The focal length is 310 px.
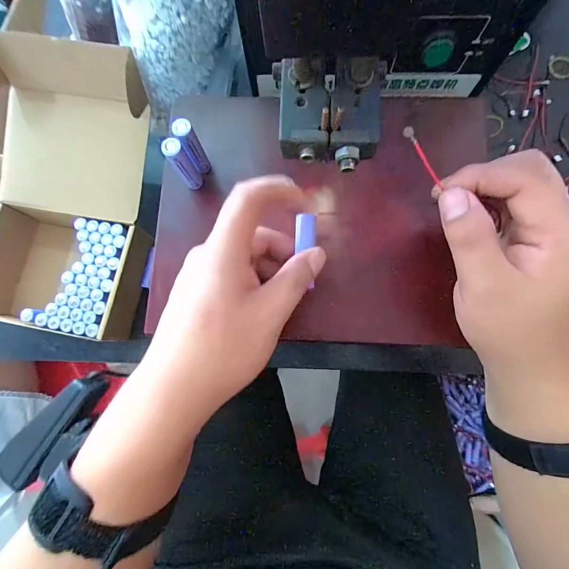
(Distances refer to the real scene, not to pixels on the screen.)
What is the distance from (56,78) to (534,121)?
0.565 metres

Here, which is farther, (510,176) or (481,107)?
(481,107)

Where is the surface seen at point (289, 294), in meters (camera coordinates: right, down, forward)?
(0.003, 0.006, 0.189)

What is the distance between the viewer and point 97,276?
339mm

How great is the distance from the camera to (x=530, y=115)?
0.392m

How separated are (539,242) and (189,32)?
1.074 feet

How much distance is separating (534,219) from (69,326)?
0.400 meters

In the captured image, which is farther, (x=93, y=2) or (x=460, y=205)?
(x=93, y=2)

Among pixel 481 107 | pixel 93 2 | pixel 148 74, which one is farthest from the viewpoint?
pixel 481 107

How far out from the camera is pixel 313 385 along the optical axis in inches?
40.56

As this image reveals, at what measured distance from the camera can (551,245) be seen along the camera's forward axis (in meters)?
0.154

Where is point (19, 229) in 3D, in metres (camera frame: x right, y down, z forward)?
(-0.318, -0.066, 0.373)

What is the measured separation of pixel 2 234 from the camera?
357mm

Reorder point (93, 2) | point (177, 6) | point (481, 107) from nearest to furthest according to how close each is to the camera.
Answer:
point (177, 6)
point (93, 2)
point (481, 107)

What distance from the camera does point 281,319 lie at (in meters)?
0.186

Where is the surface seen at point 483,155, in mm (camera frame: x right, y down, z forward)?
(258, -168, 403)

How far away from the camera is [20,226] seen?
374 mm

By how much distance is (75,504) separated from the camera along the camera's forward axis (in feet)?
0.537

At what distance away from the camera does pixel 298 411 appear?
996 mm

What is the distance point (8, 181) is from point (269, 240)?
34.7 centimetres

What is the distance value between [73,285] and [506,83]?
580mm

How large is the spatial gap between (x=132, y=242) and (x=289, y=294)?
234 millimetres

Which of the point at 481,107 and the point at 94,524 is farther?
the point at 481,107
